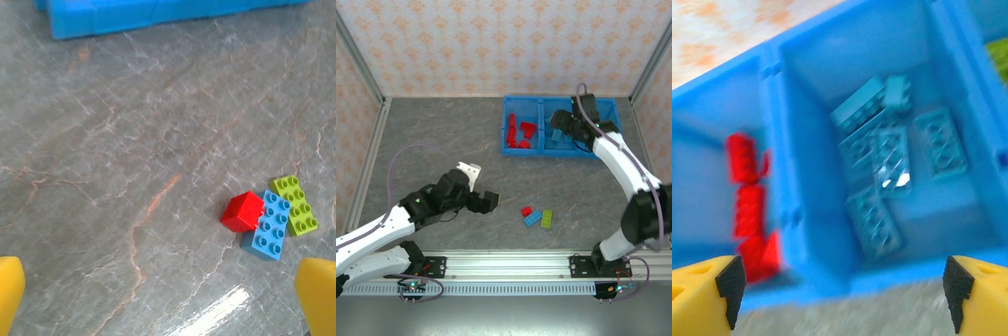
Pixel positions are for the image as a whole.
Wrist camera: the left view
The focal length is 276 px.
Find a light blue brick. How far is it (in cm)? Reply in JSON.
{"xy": [269, 225], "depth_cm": 26.6}
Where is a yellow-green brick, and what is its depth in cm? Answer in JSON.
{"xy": [294, 205], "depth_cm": 30.0}
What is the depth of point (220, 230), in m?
0.275
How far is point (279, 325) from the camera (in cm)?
26.0
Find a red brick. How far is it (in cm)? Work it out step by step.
Pixel: (242, 211)
Endpoints: (234, 231), (254, 192)
Size in the image = √((254 - 234)² + (231 - 192)²) = 44 px
Physical size ≈ 4.4 cm
Depth = focal length × physical size / size in the image = 276 × 4.4 / 44 = 27.6 cm
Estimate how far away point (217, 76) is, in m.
0.346
